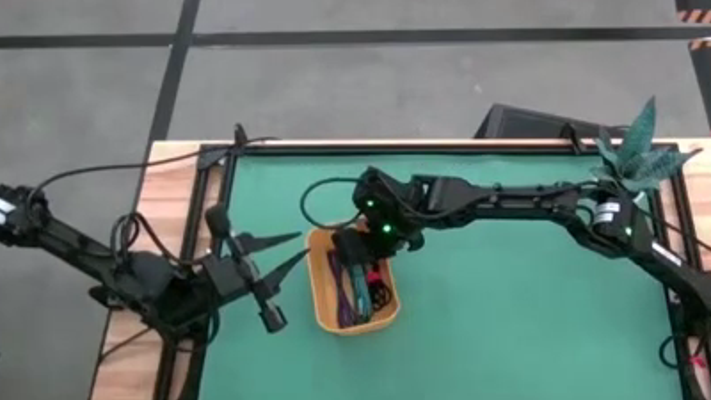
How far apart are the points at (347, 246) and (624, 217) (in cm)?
41.3
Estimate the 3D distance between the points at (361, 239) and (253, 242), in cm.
20.4
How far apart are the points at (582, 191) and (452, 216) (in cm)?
18.7
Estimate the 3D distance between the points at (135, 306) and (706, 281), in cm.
84.4
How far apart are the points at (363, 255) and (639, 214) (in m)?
0.42
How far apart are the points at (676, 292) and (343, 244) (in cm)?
53.1
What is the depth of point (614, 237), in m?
0.77
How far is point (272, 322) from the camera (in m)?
0.74
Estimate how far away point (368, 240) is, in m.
0.93
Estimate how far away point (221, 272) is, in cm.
69.1
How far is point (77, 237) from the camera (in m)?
0.78
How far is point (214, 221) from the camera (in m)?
0.74
